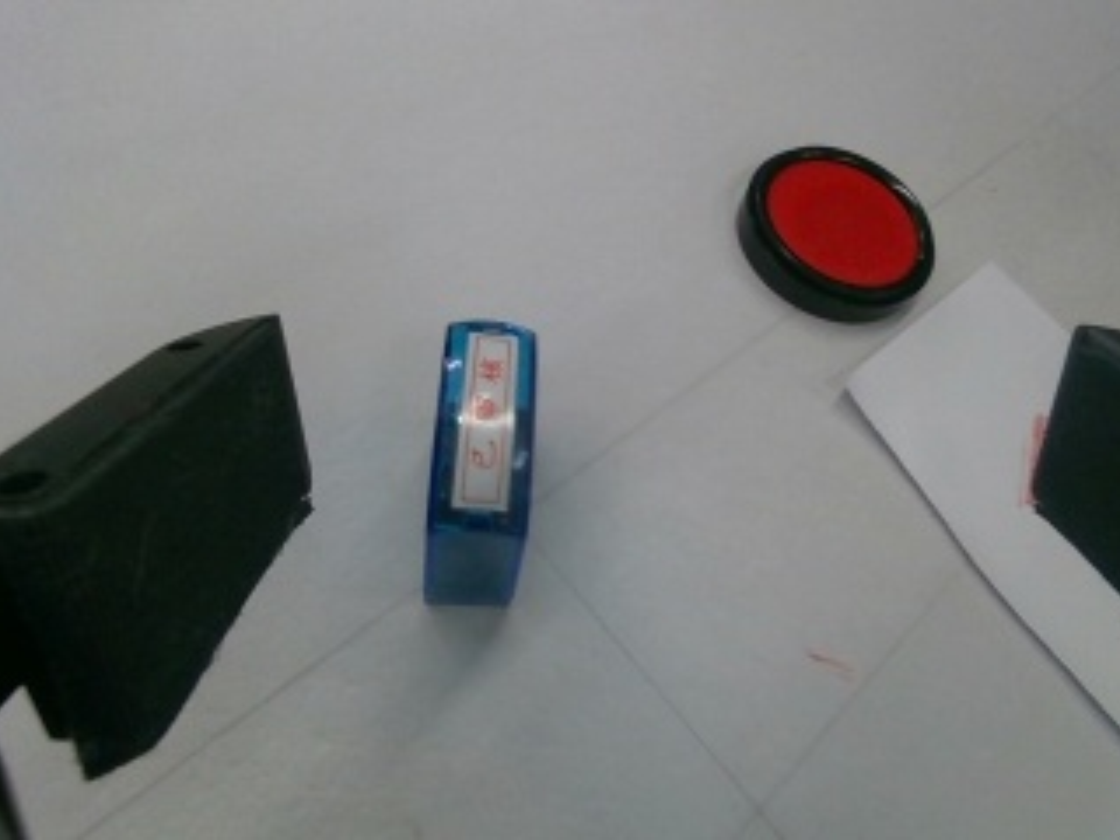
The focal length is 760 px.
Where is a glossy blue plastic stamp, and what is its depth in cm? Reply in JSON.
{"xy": [488, 376], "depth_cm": 15.2}
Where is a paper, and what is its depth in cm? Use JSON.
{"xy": [957, 386], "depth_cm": 24.9}
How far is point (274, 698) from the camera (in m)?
0.17
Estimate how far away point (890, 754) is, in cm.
18.9
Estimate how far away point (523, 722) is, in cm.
17.4
